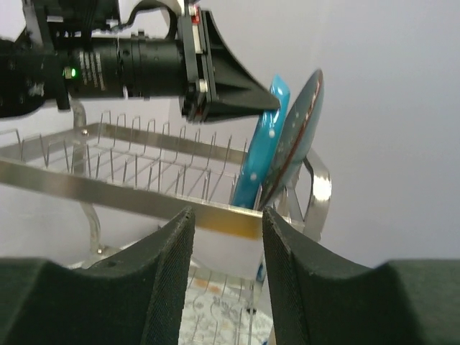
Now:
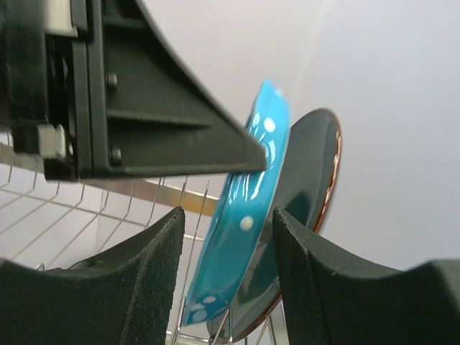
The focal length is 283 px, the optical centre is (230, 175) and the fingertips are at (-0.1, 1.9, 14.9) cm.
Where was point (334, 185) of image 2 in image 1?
[312, 111]
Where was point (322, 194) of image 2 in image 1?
[305, 115]
